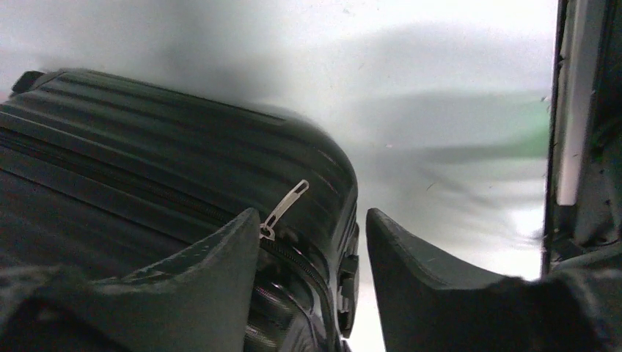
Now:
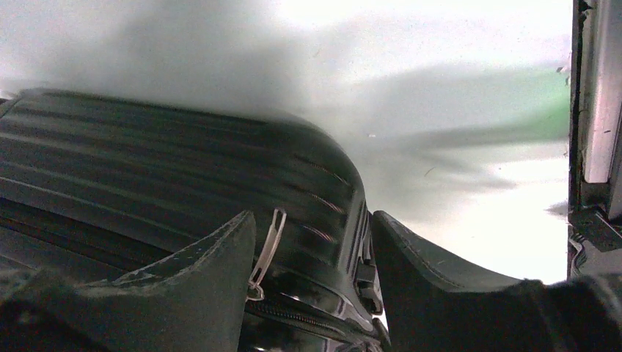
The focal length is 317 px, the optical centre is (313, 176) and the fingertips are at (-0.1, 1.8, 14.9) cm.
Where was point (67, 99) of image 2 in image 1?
[110, 78]
